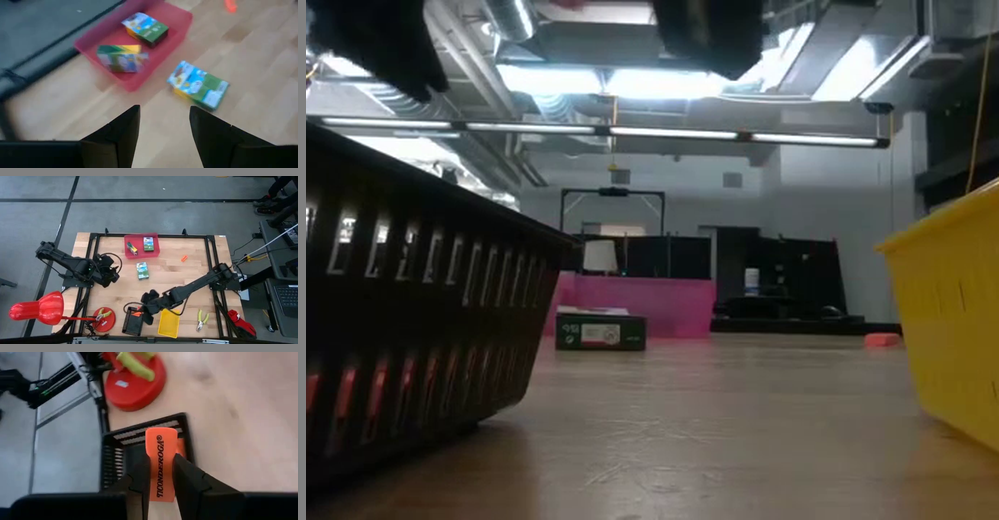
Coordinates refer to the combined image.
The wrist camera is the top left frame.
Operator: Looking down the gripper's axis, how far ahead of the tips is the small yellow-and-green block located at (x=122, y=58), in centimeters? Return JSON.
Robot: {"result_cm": 24.6}
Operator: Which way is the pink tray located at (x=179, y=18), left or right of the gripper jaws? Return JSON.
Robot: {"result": "right"}
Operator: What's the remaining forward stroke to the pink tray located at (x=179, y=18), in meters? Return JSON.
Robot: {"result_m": 0.357}
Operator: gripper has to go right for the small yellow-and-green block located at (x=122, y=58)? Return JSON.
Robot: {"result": false}
